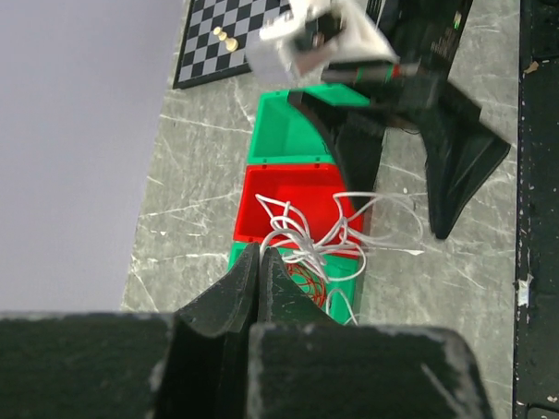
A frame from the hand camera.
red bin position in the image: (261, 195)
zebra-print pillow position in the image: not in the image
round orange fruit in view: no
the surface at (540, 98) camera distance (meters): 0.448
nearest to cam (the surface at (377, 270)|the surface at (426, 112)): surface at (426, 112)
